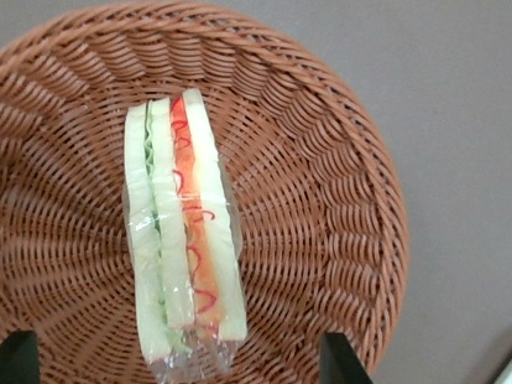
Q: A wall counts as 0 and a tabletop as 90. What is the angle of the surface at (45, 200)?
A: Approx. 84°.
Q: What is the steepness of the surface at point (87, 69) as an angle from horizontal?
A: Approx. 63°.
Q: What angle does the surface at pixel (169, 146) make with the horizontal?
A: Approx. 48°.
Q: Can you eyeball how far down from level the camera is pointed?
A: Approx. 79°.
